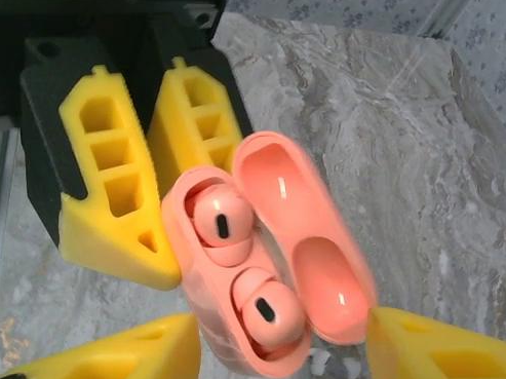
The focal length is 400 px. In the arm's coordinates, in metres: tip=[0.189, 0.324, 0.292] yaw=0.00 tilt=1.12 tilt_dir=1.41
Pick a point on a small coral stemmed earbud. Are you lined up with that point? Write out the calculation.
Small coral stemmed earbud: at (223, 217)
Where the gripper would land, going straight down: (277, 333)
Gap right in the picture ≈ -0.016 m
Gap up in the picture ≈ 0.025 m
Picture right, in the arm's axes = (cos(yaw), sin(yaw)) = (cos(0.00), sin(0.00)) = (1.000, 0.000)
Picture up, in the arm's axes = (-sin(yaw), cos(yaw)) = (0.000, 1.000)
Move = gap right * picture right + gap up * picture up = -0.016 * (1.000, 0.000) + 0.025 * (0.000, 1.000) = (-0.016, 0.025) m
New position = tip + move = (0.189, 0.324) + (-0.016, 0.025) = (0.173, 0.349) m
Length of the move = sqrt((-0.016)^2 + 0.025^2) = 0.030 m
Lined up (within 0.02 m)? 0.030 >= 0.02, so no
